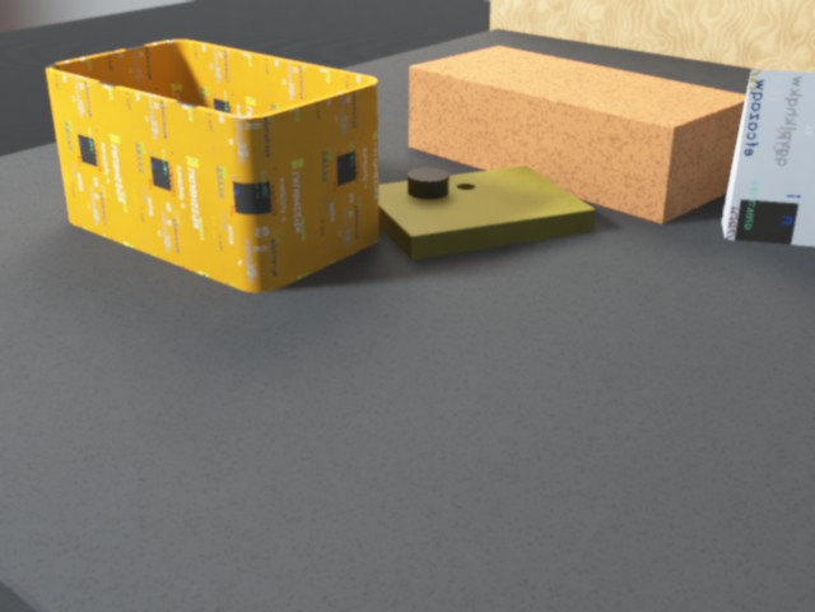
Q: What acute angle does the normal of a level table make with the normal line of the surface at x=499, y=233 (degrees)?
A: 90
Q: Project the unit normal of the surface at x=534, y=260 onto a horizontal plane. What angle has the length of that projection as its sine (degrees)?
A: 0
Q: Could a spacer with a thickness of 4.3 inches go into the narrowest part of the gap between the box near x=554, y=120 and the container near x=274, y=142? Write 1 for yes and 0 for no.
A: 1
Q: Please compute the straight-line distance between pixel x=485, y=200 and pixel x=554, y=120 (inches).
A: 3.7
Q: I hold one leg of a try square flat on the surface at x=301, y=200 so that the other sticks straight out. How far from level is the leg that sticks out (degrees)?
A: 0
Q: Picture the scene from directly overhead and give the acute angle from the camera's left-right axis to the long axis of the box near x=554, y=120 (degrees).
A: 45
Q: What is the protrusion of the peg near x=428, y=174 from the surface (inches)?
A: 0.5
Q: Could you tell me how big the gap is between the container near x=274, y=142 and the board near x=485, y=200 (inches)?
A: 0.2
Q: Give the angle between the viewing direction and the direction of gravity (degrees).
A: 64
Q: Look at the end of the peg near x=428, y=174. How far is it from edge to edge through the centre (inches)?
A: 1.1
